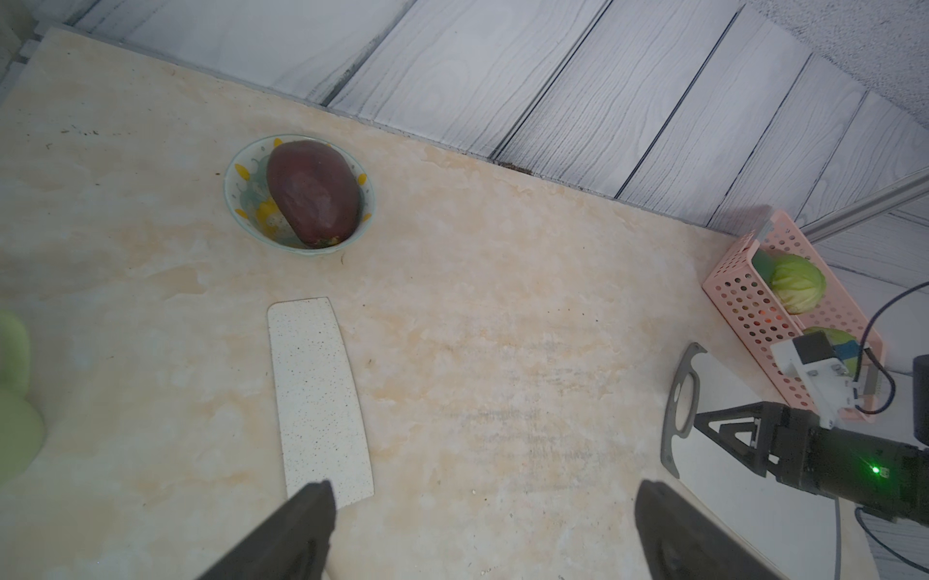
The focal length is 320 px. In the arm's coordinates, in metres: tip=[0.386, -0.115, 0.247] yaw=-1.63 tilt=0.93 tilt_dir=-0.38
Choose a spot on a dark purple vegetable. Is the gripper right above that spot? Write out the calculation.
Dark purple vegetable: at (314, 190)
Spot straight below the gripper: (374, 459)
Gap right in the image ≈ -0.079 m
Gap up in the image ≈ 0.198 m
Image right, in the arm's axes = (cos(yaw), sin(yaw)) = (cos(-1.63), sin(-1.63)) = (-0.059, -0.998)
Image up, in the arm's axes = (-sin(yaw), cos(yaw)) = (0.998, -0.059)
Move = gap right × image right + gap up × image up = -0.079 × (-0.059, -0.998) + 0.198 × (0.998, -0.059) = (0.202, 0.067) m
Goal = tip + move = (0.386, -0.115) + (0.202, 0.067) = (0.588, -0.048) m
Distance to move = √(0.202² + 0.067²) = 0.213 m
Lined up (within 0.02 m)? 0.213 ≥ 0.02, so no
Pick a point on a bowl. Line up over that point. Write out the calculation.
Bowl: at (249, 202)
Spot straight below the gripper: (374, 459)
Gap right in the image ≈ -0.133 m
Gap up in the image ≈ 0.198 m
Image right, in the arm's axes = (cos(yaw), sin(yaw)) = (cos(-1.63), sin(-1.63)) = (-0.059, -0.998)
Image up, in the arm's axes = (-sin(yaw), cos(yaw)) = (0.998, -0.059)
Move = gap right × image right + gap up × image up = -0.133 × (-0.059, -0.998) + 0.198 × (0.998, -0.059) = (0.205, 0.121) m
Goal = tip + move = (0.386, -0.115) + (0.205, 0.121) = (0.591, 0.006) m
Distance to move = √(0.205² + 0.121²) = 0.238 m
Lined up already (within 0.02 m)? 0.238 ≥ 0.02, so no
